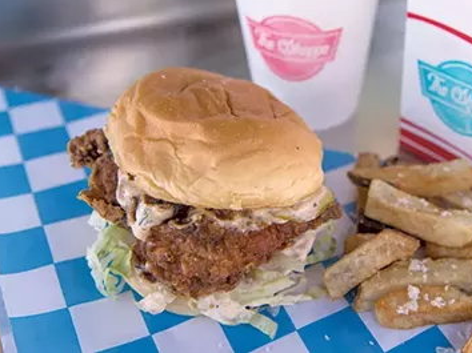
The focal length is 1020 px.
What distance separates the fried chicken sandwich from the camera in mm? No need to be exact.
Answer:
469
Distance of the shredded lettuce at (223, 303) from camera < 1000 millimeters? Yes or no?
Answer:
yes
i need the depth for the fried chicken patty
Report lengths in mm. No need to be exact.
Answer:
476
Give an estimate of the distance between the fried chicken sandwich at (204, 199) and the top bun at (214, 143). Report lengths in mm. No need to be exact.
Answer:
26
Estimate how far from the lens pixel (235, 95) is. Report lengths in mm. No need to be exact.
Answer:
506
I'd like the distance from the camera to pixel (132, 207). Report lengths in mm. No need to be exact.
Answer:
481
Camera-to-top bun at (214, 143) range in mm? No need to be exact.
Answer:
470
